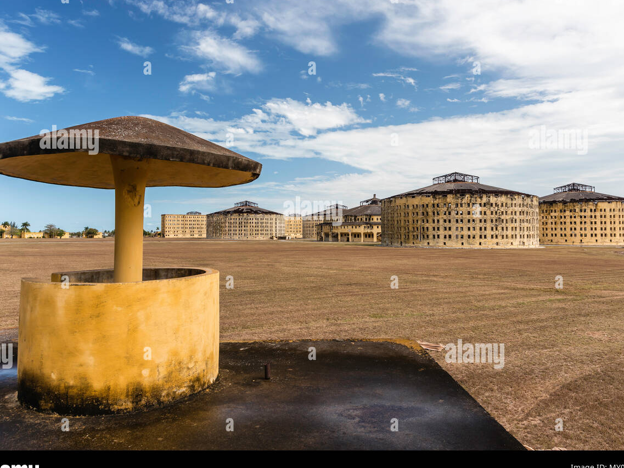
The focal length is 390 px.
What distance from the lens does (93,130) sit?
4950 mm

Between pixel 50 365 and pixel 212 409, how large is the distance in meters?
2.08

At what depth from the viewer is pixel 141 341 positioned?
4.88 meters

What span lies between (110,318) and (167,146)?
7.32 feet

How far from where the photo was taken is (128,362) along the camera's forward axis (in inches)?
191

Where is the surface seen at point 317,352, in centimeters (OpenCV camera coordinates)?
(11, 234, 760)

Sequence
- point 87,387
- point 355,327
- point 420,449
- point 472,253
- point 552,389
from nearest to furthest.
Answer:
1. point 420,449
2. point 87,387
3. point 552,389
4. point 355,327
5. point 472,253

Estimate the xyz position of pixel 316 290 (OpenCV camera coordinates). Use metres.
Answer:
(0.20, 2.59, 17.62)

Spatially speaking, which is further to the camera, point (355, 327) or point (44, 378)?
point (355, 327)

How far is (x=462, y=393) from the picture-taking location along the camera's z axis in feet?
18.3

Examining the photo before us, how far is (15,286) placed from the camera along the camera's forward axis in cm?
1829

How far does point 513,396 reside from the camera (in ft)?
20.1

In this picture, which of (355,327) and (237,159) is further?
(355,327)

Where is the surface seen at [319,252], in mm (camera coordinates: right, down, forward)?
(994, 2640, 54134)

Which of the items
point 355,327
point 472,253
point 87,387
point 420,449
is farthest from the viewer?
point 472,253

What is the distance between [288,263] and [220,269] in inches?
272

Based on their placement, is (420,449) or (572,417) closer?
(420,449)

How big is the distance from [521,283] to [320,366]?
17.5m

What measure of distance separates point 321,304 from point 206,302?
871 centimetres

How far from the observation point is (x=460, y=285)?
19526 mm

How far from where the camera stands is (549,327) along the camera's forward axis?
10700 millimetres

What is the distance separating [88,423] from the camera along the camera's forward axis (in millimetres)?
4569

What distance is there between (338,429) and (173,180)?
5.89 metres
